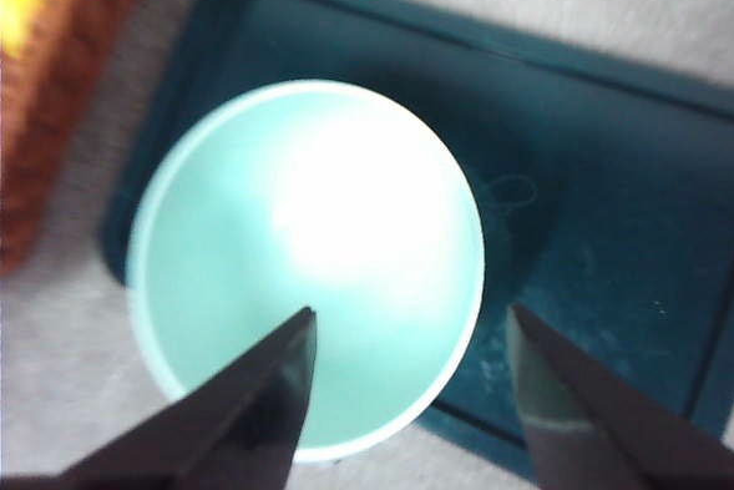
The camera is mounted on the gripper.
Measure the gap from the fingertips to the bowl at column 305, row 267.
Roughly 125 millimetres.
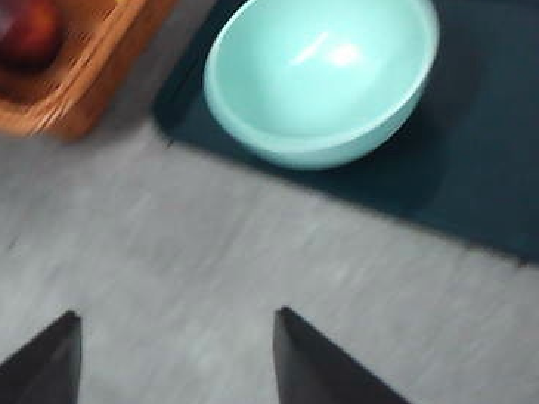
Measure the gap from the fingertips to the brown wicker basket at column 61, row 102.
Roughly 302 millimetres.
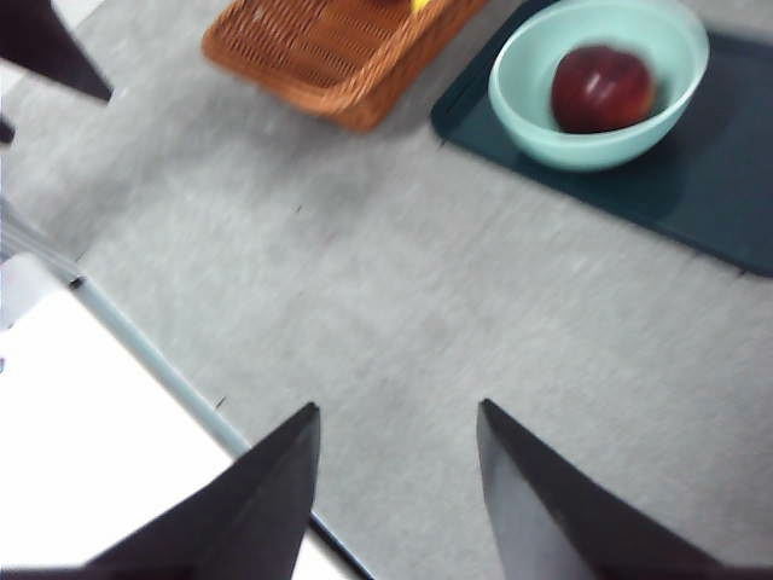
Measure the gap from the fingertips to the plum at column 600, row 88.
Roughly 273 millimetres.
